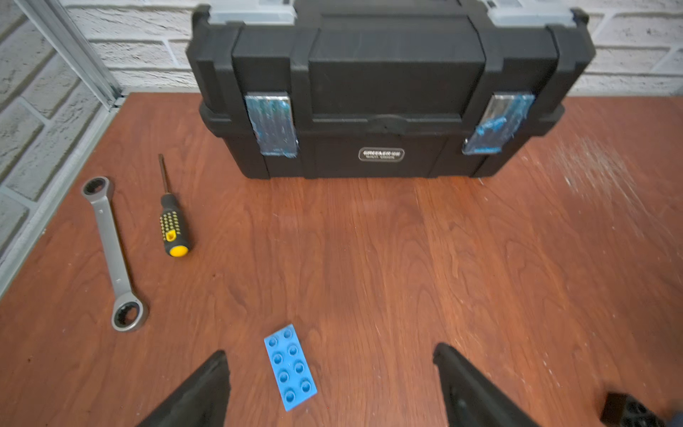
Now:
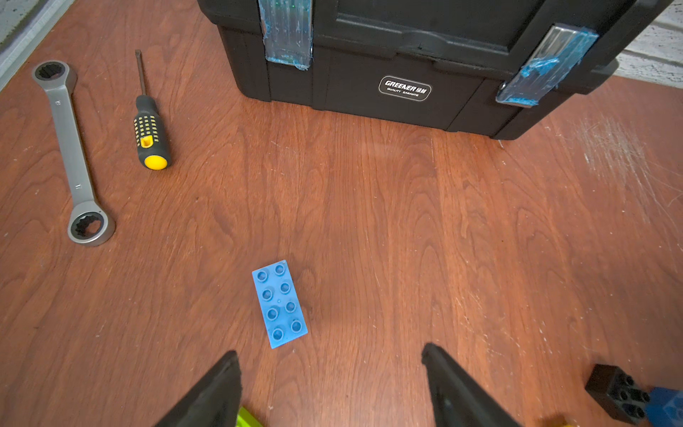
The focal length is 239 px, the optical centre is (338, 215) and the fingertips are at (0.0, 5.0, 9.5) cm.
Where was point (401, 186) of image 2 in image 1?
[392, 237]
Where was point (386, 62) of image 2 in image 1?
[360, 139]
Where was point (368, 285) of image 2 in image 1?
[370, 337]
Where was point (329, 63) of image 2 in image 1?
[313, 146]
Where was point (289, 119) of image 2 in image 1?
[287, 191]
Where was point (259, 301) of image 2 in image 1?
[272, 366]
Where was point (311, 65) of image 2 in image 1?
[299, 152]
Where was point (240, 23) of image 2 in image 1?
[238, 135]
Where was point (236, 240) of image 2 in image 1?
[249, 310]
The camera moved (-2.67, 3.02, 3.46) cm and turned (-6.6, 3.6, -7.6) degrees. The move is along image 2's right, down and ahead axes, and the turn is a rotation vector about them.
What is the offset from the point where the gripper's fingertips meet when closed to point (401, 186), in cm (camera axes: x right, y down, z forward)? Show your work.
Match in image 1: (392, 237)
Lens distortion: small, but non-square pixels can throw off triangulation
Depth: about 28.5 cm
Right of the camera: about 7.6 cm
Down from the camera: about -3.3 cm
From the fingertips = (right, down, depth) - fingertips = (7.6, -3.3, 28.5) - (0.0, 5.0, 9.5) = (7.6, -8.3, 19.0) cm
If I closed now, would that point be between the fingertips? no
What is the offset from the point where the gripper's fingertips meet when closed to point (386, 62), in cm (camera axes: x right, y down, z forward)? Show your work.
Match in image 1: (360, 139)
Lens distortion: small, but non-square pixels can throw off triangulation
Depth: about 23.7 cm
Right of the camera: about 4.8 cm
Down from the camera: about -14.2 cm
From the fingertips = (right, down, depth) - fingertips = (4.8, -14.2, 23.7) - (0.0, 5.0, 9.5) = (4.8, -19.2, 14.2) cm
If I closed now, would that point be between the fingertips? no
